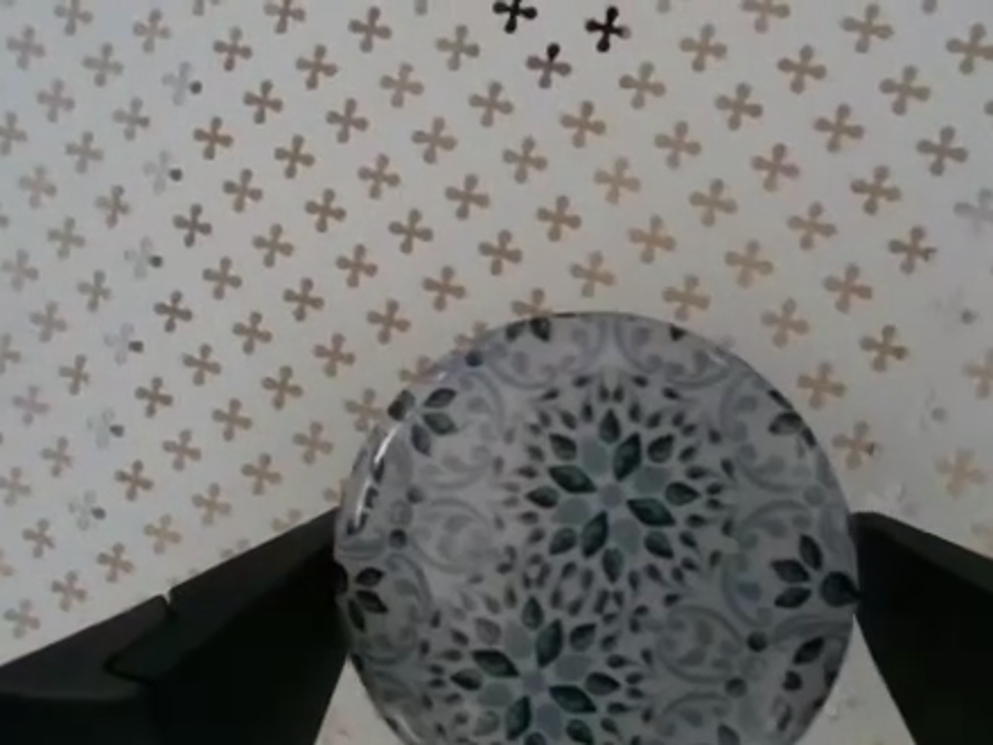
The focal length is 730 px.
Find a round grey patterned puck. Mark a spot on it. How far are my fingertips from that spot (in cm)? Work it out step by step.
Where the fingertips would meet: at (602, 541), depth ≈ 11.0 cm
Round grey patterned puck: at (594, 563), depth ≈ 9.2 cm
Forward = object depth − fingertip depth = 9.2 − 11.0 = -1.8 cm
Right of the fingertips ≈ -0.3 cm
Down from the fingertips ≈ 0.0 cm
Distance = √(forward² + right² + down²) = √((-1.8)² + (-0.3)² + 0.0²) = 1.8 cm
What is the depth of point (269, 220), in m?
0.13
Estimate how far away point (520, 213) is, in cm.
12.4
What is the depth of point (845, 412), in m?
0.12
